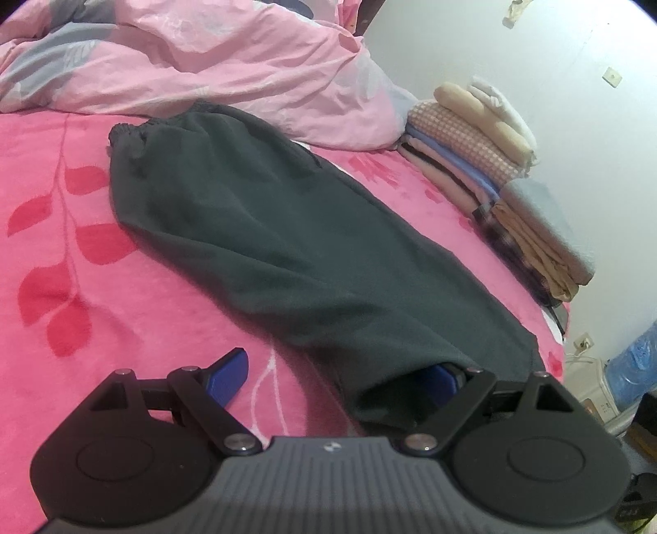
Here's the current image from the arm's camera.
Query: Can you tell how far the spot at pixel (428, 262) is from the camera?
Result: about 31.0 centimeters
Query: what's the real distance the spot at pixel (359, 387) to the pink floral blanket at pixel (74, 255)
(Use none if it's out of view.)
Result: about 19.6 centimeters
Query: Report the point-to-point distance between the spot at pixel (169, 113) and the crumpled pink duvet at pixel (205, 61). (Use none if it's out of view.)
Result: about 11.1 centimeters
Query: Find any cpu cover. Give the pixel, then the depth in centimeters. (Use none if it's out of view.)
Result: none
